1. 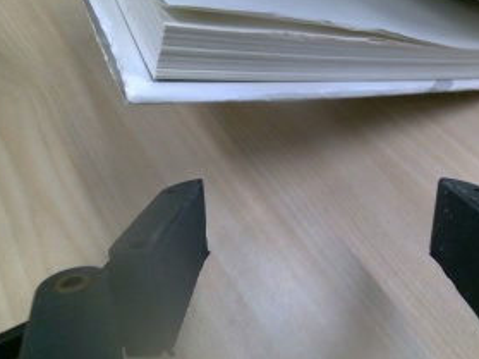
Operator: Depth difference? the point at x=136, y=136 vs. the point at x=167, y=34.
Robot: Around 63 mm
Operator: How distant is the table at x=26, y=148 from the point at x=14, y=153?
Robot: Around 4 mm
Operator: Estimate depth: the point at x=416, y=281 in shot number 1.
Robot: Around 124 mm
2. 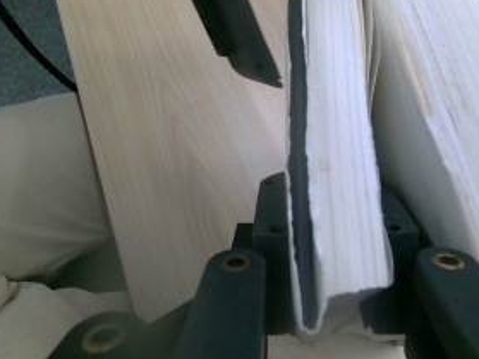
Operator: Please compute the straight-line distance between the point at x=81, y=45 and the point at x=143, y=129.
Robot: Around 118 mm
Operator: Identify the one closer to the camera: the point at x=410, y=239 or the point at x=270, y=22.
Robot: The point at x=410, y=239
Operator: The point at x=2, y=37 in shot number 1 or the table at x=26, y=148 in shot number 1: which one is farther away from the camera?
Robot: The point at x=2, y=37 in shot number 1
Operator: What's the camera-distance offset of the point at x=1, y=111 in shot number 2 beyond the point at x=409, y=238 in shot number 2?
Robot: Around 340 mm
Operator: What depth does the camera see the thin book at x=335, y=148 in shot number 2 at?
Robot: Around 83 mm
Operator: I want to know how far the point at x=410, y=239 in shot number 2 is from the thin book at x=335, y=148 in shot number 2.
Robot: Around 27 mm
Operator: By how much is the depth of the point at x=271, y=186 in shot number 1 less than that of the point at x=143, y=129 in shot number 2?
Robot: 182 mm
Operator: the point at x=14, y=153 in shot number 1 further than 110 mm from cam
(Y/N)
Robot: Y
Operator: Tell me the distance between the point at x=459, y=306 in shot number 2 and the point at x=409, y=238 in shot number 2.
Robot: Around 24 mm
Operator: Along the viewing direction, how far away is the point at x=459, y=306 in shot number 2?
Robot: Around 57 mm
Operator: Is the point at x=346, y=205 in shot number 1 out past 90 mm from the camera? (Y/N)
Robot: Y
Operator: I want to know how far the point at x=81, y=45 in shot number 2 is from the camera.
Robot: Around 371 mm
